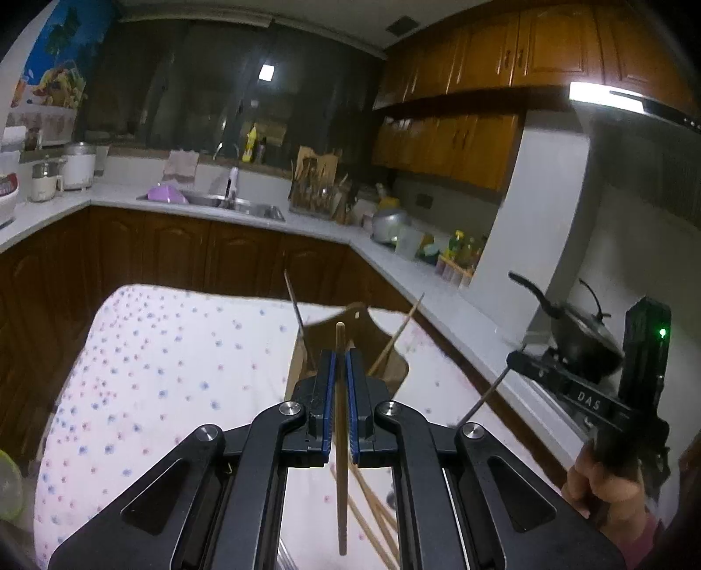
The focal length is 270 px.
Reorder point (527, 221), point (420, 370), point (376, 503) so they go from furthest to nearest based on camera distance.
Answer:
point (527, 221) → point (420, 370) → point (376, 503)

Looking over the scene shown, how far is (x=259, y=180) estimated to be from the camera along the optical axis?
5.378ft

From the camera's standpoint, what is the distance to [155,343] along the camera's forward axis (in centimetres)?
39.8

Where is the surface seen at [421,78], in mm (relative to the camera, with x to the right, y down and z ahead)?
(490, -1219, 1167)

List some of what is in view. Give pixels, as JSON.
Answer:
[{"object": "light wooden chopstick", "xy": [341, 461]}]

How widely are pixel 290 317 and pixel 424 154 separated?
4.024 ft

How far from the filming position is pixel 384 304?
1.058 m

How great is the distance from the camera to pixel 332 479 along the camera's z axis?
0.291 meters

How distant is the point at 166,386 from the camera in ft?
1.088

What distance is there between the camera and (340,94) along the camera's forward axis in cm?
167.1

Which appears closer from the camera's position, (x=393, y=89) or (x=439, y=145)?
(x=439, y=145)

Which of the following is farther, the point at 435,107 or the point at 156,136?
the point at 156,136

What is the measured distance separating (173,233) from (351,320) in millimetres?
1149

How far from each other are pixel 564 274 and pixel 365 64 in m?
2.009

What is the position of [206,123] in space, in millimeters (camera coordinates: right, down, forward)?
(-918, -1152, 1483)

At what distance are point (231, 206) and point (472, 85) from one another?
141.4 centimetres

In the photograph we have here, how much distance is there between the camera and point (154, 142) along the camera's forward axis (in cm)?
139.6

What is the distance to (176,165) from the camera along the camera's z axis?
1.392m
